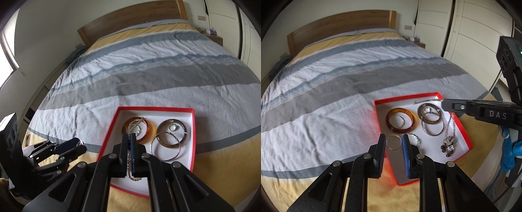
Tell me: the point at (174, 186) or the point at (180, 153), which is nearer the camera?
the point at (174, 186)

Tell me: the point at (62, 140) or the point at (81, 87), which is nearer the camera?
the point at (62, 140)

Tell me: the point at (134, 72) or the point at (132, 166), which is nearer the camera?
the point at (132, 166)

